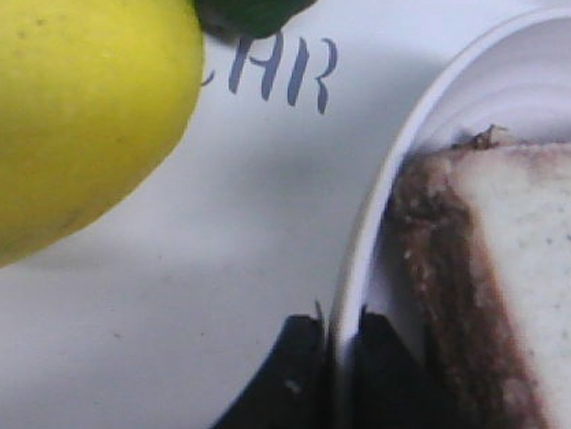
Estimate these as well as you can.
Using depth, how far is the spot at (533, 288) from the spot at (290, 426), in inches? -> 2.3 inches
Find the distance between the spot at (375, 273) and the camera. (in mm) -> 148 millimeters
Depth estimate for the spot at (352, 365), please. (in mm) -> 109 millimeters
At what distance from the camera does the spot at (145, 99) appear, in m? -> 0.125 meters
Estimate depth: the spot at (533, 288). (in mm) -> 119 millimeters
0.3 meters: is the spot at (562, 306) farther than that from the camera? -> No
